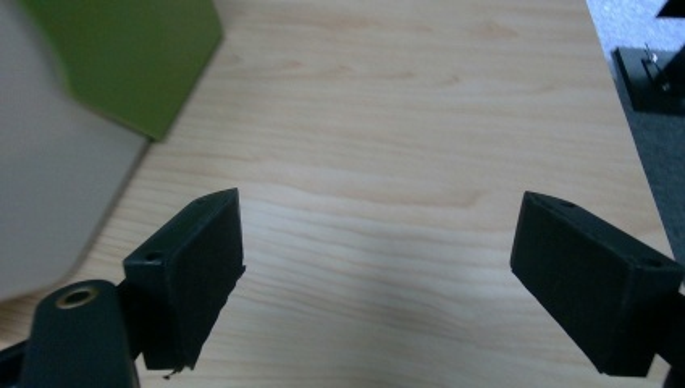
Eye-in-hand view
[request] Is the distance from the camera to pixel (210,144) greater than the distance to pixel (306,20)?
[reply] no
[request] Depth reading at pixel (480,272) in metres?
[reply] Estimated at 0.175 meters.
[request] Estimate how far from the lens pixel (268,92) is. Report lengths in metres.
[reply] Pixel (268,92) sits about 0.252 meters away.
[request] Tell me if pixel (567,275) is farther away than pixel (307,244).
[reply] no
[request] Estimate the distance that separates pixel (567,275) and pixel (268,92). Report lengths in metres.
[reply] Close to 0.222 meters.
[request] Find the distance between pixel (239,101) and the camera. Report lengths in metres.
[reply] It's about 0.249 meters away.
